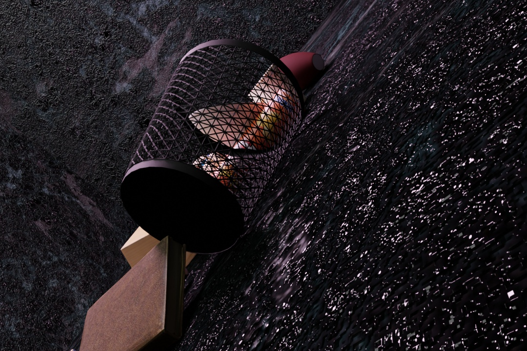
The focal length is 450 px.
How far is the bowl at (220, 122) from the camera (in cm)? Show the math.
Edges: (188, 115), (257, 115)
Physical size across the line of sight ≈ 13.7 cm
Apparent size = 257 - 188 = 69 px
Depth = focal length × physical size / apparent size = 450 × 13.7 / 69 = 89.3 cm
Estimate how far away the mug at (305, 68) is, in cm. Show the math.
Edges: (289, 53), (312, 85)
Physical size across the line of sight ≈ 8.5 cm
Apparent size = √((312 - 289)² + (85 - 53)²) = 39 px
Depth = focal length × physical size / apparent size = 450 × 8.5 / 39 = 98.1 cm
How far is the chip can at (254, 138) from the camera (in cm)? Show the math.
Edges: (285, 89), (223, 184)
Physical size across the line of sight ≈ 20.7 cm
Apparent size = √((285 - 223)² + (184 - 89)²) = 113 px
Depth = focal length × physical size / apparent size = 450 × 20.7 / 113 = 82.4 cm
